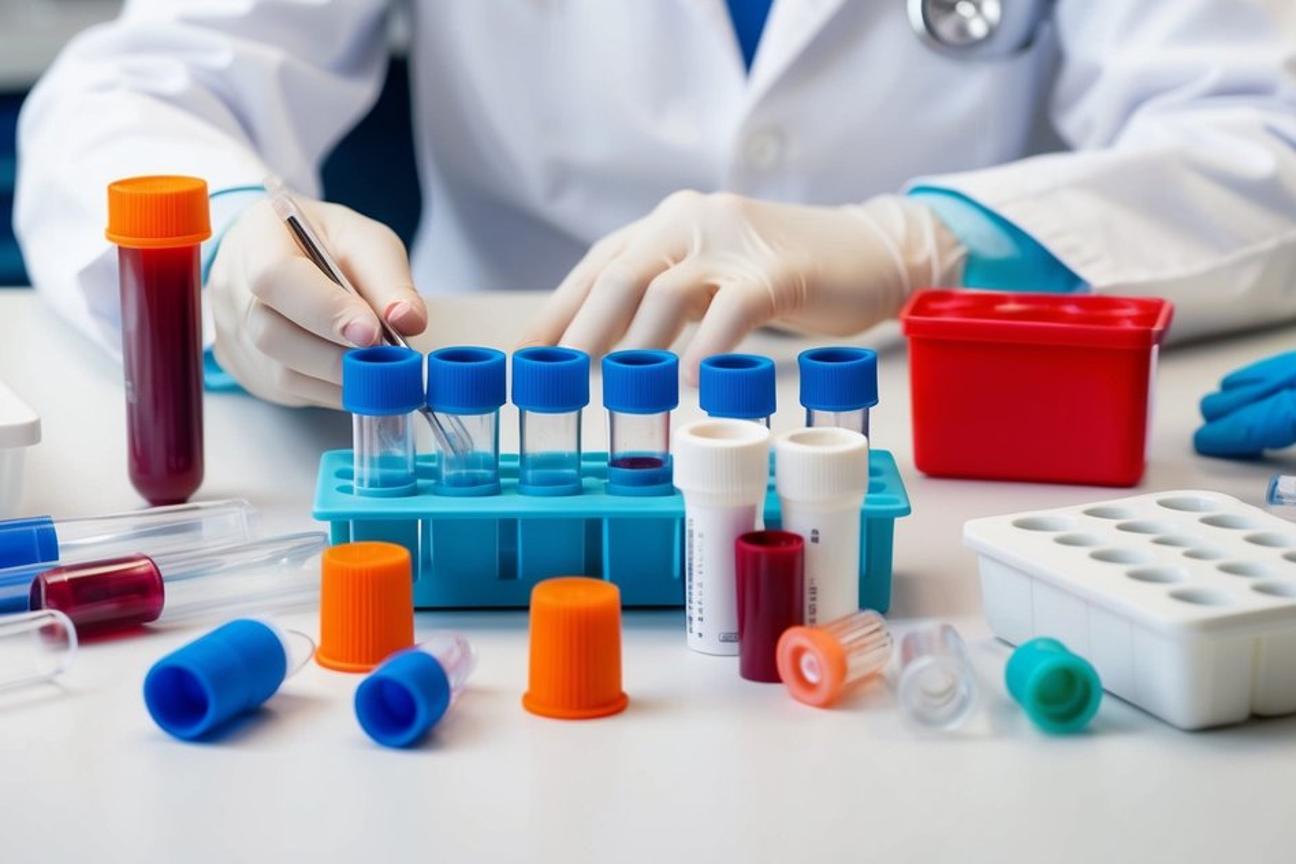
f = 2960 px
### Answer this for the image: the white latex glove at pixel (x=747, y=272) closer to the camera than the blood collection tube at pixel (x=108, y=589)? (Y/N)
N.

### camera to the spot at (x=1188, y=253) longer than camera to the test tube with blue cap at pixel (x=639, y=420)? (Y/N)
Y.

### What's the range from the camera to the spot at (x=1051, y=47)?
~156.3 centimeters.

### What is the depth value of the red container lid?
~111.3 centimeters.

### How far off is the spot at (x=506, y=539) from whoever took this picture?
~100.3 centimeters.

